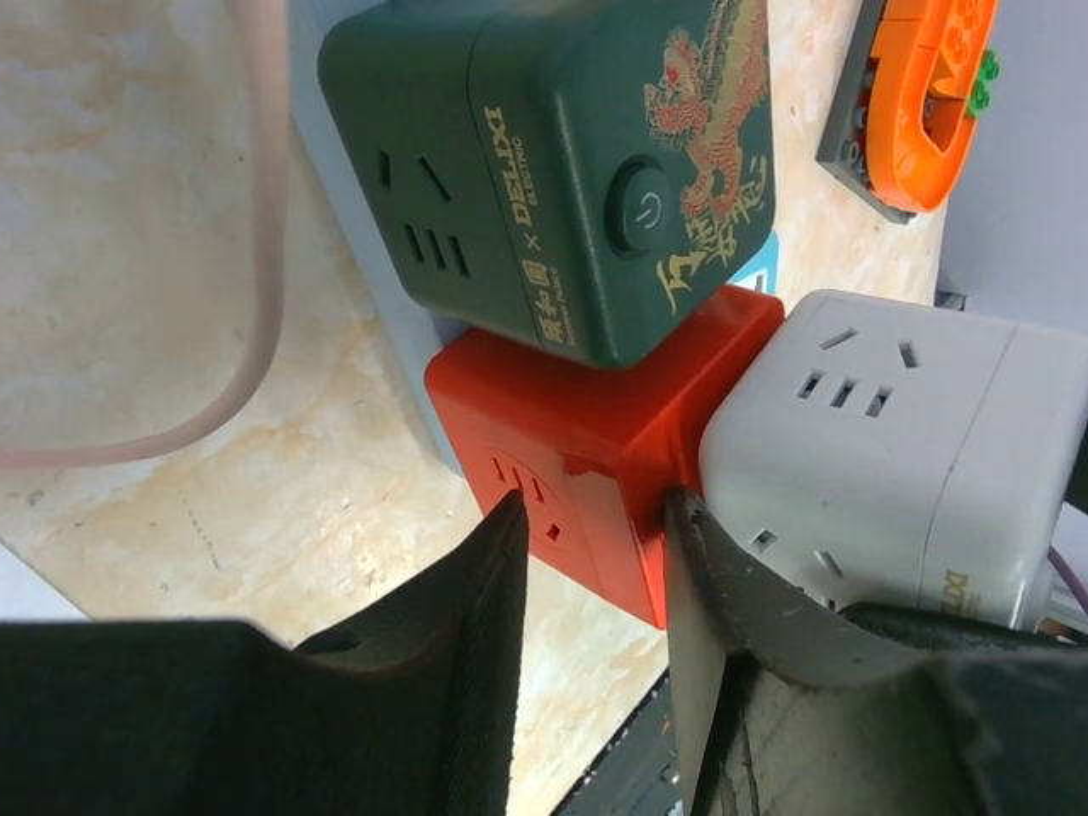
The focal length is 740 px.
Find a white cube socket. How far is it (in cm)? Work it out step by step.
Pixel: (898, 425)
Edge pixels: (710, 422), (1062, 492)
Size in pixels = √((1062 − 710)² + (492 − 422)²) = 359 px
Real size ≈ 5.8 cm
Distance from the camera = focal length × real size / size in pixels = 740 × 5.8 / 359 = 12.0 cm
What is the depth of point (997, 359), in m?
0.131
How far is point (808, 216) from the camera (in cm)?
35.5
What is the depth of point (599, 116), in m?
0.098
